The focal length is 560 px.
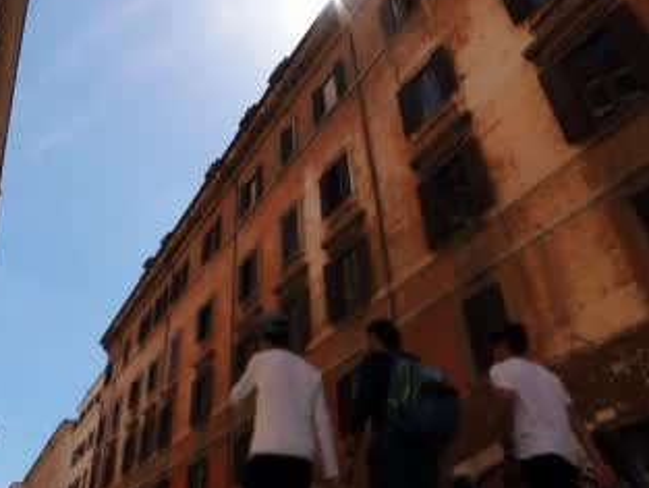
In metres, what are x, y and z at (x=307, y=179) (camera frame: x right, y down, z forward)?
(-0.61, -1.94, 17.68)

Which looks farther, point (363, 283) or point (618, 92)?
point (363, 283)

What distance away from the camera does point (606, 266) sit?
29.9 feet

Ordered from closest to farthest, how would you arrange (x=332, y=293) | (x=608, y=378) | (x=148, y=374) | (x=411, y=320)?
(x=608, y=378) → (x=411, y=320) → (x=332, y=293) → (x=148, y=374)

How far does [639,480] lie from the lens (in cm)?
774

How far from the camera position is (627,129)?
31.3 feet

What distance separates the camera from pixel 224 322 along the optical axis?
19.7 metres

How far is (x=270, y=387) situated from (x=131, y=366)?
89.3ft

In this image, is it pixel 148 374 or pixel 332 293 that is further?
pixel 148 374

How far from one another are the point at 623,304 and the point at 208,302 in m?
15.7

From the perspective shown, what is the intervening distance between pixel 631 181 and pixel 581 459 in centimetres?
649

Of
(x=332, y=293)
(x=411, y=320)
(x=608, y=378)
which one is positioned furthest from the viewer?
(x=332, y=293)

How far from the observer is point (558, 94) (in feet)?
35.2

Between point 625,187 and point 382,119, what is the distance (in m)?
6.99

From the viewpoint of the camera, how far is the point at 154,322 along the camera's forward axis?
88.8 feet

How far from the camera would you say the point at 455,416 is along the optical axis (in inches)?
130

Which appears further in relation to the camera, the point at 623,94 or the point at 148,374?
the point at 148,374

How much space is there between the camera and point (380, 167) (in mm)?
14558

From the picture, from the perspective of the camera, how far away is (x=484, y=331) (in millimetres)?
10454

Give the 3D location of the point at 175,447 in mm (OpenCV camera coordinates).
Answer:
(-5520, 7533, 19739)

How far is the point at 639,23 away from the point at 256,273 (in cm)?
1211

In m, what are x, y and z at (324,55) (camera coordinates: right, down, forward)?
(-0.15, -6.03, 19.01)

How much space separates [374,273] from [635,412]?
6.18 meters
